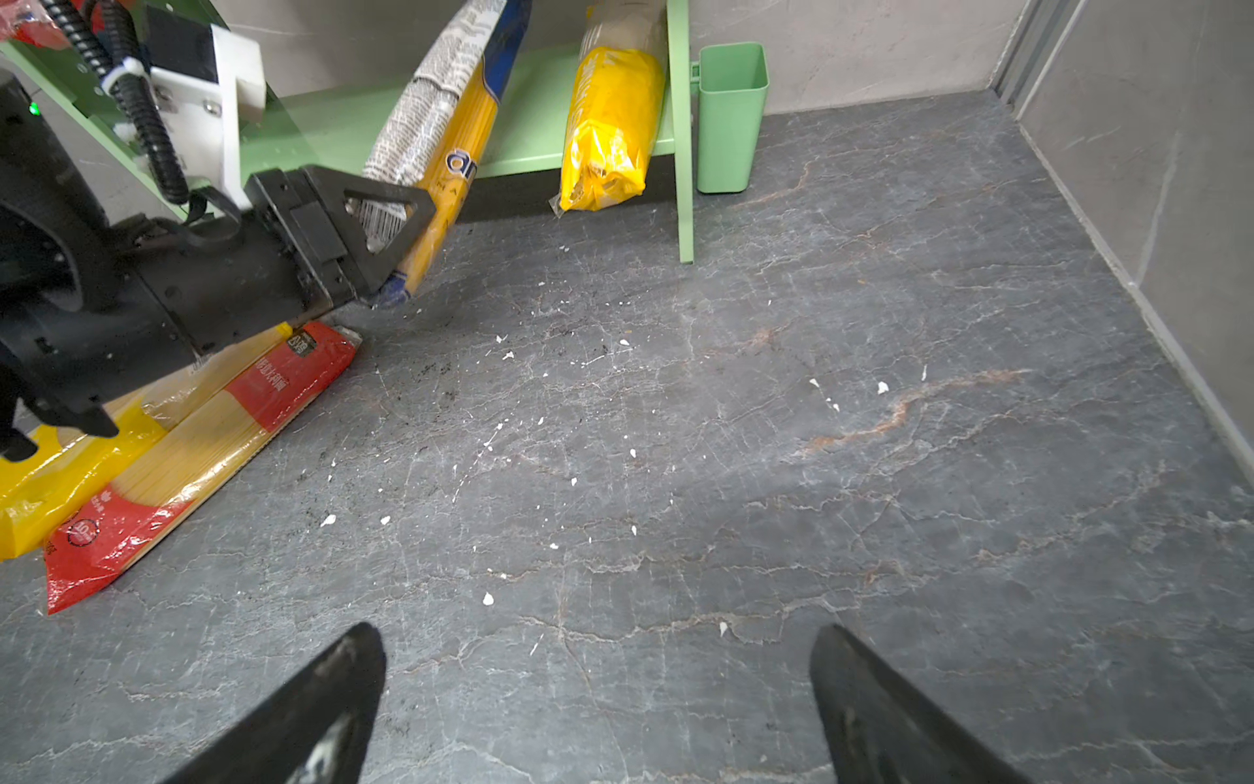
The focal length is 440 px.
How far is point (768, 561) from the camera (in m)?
0.286
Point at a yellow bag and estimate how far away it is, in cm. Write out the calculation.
Pixel: (620, 80)
Endpoints: (572, 99), (660, 116)
Span in the image = √((660 − 572)² + (116 − 99)²) = 90 px
Real span ≈ 6.6 cm
Distance from the camera = focal length × real span ÷ span in the image = 440 × 6.6 ÷ 90 = 32.3 cm
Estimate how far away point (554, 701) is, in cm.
26.8
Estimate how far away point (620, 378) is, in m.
0.383
